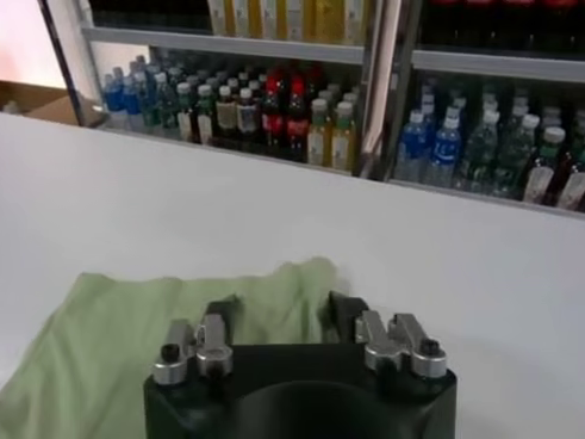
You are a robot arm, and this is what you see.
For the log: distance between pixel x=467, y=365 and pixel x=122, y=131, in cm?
138.0 cm

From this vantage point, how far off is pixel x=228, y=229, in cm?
29.0 cm

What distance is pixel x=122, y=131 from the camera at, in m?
1.344 m

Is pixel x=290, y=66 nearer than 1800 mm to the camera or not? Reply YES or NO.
YES

